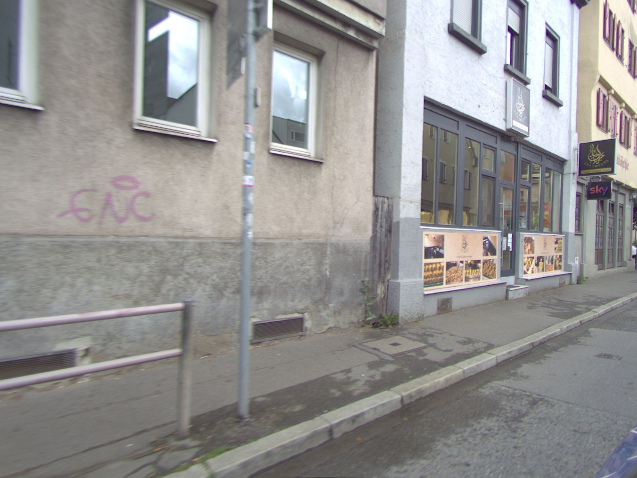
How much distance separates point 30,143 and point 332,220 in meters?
3.37

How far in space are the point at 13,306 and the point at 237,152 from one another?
2486 millimetres

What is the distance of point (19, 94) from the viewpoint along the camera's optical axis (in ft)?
11.2

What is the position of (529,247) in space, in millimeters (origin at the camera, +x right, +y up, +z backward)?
(5267, -218, -9757)

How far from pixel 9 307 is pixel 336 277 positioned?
352 cm

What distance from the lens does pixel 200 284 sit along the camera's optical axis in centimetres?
422

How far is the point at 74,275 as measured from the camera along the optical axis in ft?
11.5

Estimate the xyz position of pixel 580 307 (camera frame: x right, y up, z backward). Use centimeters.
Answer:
(535, -134, -798)

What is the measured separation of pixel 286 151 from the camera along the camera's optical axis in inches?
202

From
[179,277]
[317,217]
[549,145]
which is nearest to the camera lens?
[179,277]

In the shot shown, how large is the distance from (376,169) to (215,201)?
10.7ft

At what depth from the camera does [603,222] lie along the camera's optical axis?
46.2 ft

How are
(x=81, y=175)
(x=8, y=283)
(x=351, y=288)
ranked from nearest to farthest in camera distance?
(x=8, y=283)
(x=81, y=175)
(x=351, y=288)

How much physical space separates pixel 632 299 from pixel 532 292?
2.48 meters

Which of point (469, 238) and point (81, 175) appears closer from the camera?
point (81, 175)

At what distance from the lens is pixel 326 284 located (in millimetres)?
5357

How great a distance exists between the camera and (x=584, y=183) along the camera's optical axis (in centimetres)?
1262

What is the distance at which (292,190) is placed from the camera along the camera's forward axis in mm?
5005

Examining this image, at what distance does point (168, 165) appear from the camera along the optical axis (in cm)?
403

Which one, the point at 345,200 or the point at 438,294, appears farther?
the point at 438,294

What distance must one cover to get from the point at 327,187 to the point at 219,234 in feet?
5.45

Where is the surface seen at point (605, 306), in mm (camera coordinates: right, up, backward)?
(5816, -1325, -7910)

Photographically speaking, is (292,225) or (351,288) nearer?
(292,225)
